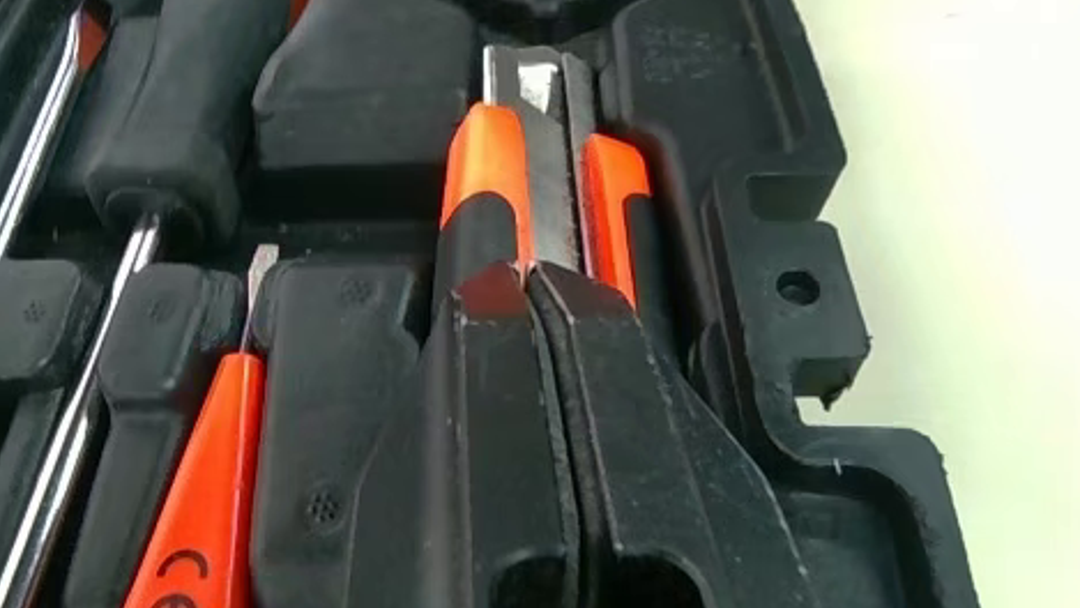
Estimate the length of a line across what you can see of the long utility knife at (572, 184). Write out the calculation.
Real size ≈ 2.9 cm
Edges: (450, 168), (651, 195)
Size in the image = √((651 − 450)² + (195 − 168)²) = 203 px
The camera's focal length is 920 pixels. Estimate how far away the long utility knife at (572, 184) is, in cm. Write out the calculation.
Depth = focal length × real size / size in the image = 920 × 2.9 / 203 = 13.1 cm
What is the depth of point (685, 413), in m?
0.071
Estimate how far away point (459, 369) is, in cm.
7.2
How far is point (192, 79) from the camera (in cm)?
14.2
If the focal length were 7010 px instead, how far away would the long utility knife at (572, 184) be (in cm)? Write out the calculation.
Depth = focal length × real size / size in the image = 7010 × 2.9 / 203 = 100.1 cm
